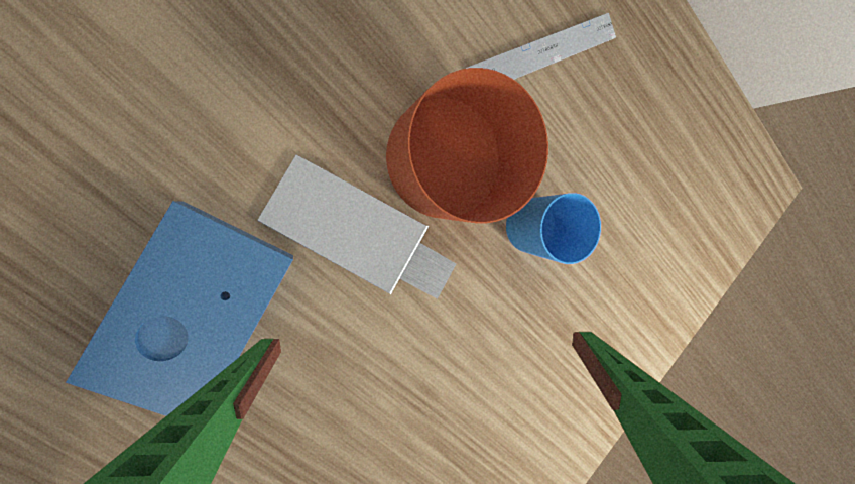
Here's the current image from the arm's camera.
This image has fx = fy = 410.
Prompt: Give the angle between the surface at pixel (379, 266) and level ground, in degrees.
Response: 20 degrees

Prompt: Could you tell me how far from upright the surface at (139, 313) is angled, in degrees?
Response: 90 degrees

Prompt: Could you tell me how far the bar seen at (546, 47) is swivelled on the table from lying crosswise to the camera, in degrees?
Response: 24 degrees

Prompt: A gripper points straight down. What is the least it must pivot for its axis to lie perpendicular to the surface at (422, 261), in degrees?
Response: 0 degrees

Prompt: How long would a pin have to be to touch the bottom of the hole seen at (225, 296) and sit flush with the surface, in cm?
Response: 1.2 centimeters

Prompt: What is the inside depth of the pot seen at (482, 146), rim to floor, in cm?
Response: 9.9 centimeters

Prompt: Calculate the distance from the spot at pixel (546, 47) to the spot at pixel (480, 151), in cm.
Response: 15.8 centimeters

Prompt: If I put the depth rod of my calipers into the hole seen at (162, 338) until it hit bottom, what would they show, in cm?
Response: 0.7 centimeters

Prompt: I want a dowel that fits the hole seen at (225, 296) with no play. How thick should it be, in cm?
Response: 0.9 centimeters

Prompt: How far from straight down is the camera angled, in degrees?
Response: 18 degrees

